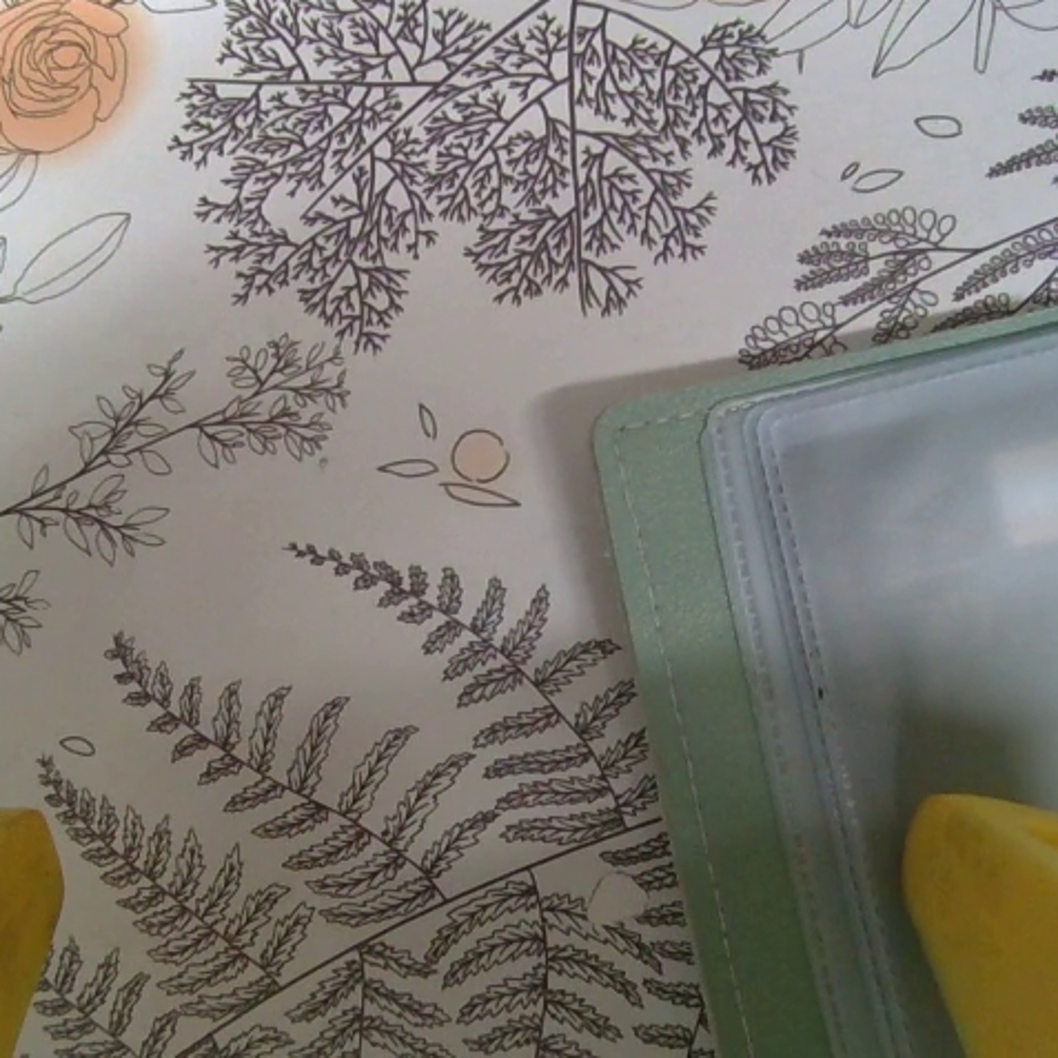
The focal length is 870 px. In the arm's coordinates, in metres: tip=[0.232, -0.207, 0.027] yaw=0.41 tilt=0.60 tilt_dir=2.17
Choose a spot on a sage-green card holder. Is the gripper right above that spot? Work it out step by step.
Sage-green card holder: at (894, 557)
Going straight down, the gripper lands at: (498, 815)
Gap right in the picture ≈ 0.048 m
Gap up in the picture ≈ 0.031 m
Picture right, in the arm's axes = (cos(yaw), sin(yaw)) = (cos(0.41), sin(0.41)) = (0.917, 0.399)
Picture up, in the arm's axes = (-sin(yaw), cos(yaw)) = (-0.399, 0.917)
Move = gap right × picture right + gap up × picture up = 0.048 × (0.917, 0.399) + 0.031 × (-0.399, 0.917) = (0.032, 0.048) m
New position = tip + move = (0.232, -0.207) + (0.032, 0.048) = (0.264, -0.159) m
Distance to move = √(0.032² + 0.048²) = 0.058 m
Lined up (within 0.02 m)? 0.058 ≥ 0.02, so no
